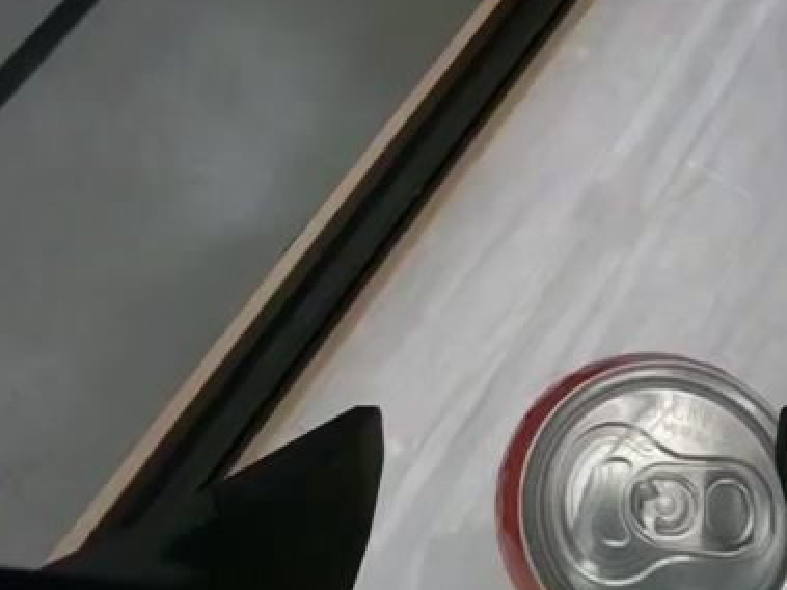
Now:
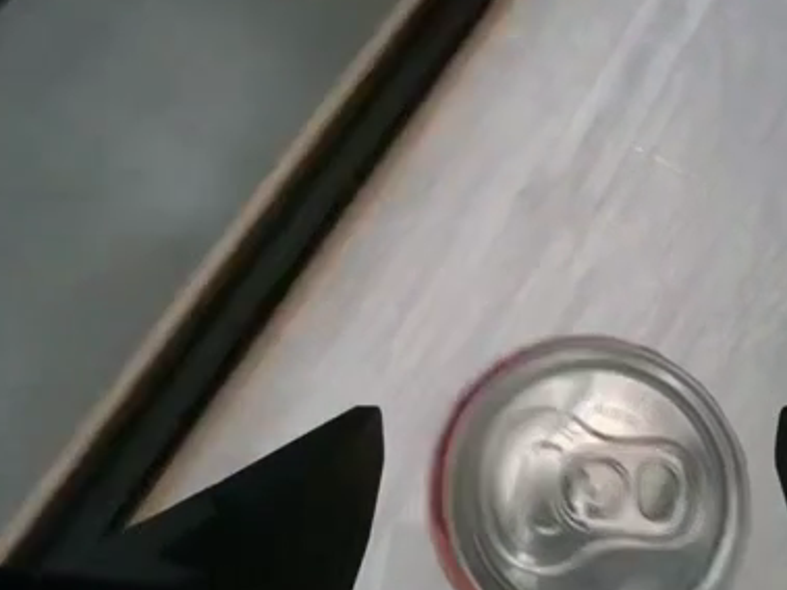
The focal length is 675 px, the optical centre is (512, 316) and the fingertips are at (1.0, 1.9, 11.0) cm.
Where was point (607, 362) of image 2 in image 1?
[678, 380]
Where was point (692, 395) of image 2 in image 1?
[763, 416]
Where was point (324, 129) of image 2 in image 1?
[396, 138]
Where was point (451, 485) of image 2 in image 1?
[522, 495]
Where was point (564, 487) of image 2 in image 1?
[633, 501]
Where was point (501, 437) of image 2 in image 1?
[571, 450]
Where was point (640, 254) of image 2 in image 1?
[697, 269]
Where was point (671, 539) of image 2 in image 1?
[739, 555]
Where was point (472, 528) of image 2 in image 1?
[542, 539]
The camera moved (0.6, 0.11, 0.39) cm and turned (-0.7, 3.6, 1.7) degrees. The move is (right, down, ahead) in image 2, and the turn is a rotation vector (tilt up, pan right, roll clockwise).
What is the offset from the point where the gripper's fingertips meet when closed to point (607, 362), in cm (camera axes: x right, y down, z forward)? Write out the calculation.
In image 1: (678, 380)
Lens distortion: small
Corrected for the turn = (678, 380) rotated by (0.7, -3.6, -1.7) degrees = (635, 367)
Disparity in x = 635 − 607 = 28 px
Pixels from centre = 635 − 512 = 123 px
Depth = (focal length × move right − pixels from centre × move ahead) / disparity = (675 × 0.6 − 123 × 0.39) / 28 = (405 − 47.97) / 28 = 357.03 / 28 = 12.8 cm
Right of the camera = (x − centre x) × depth / focal length = (607 − 512) × 12.8 / 675 = 1.8 cm
Down from the camera = (y − centre y) × depth / focal length = (362 − 316) × 12.8 / 675 = 0.9 cm
From the fingertips = (right, down, depth) − fingertips = (1.8, 0.9, 12.8) − (1.0, 1.9, 11.0) = (0.8, -1.0, 1.8) cm
Between the fingers? no
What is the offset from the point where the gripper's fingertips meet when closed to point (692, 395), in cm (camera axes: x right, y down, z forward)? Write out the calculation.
In image 1: (763, 416)
Lens distortion: small
Corrected for the turn = (763, 416) rotated by (0.7, -3.6, -1.7) degrees = (718, 399)
Disparity in x = 718 − 692 = 26 px
Pixels from centre = 718 − 512 = 206 px
Depth = (focal length × move right − pixels from centre × move ahead) / disparity = (675 × 0.6 − 206 × 0.39) / 26 = (405 − 80.34) / 26 = 324.66 / 26 = 12.5 cm
Right of the camera = (x − centre x) × depth / focal length = (692 − 512) × 12.5 / 675 = 3.3 cm
Down from the camera = (y − centre y) × depth / focal length = (395 − 316) × 12.5 / 675 = 1.5 cm
From the fingertips = (right, down, depth) − fingertips = (3.3, 1.5, 12.5) − (1.0, 1.9, 11.0) = (2.3, -0.4, 1.5) cm
Between the fingers? no
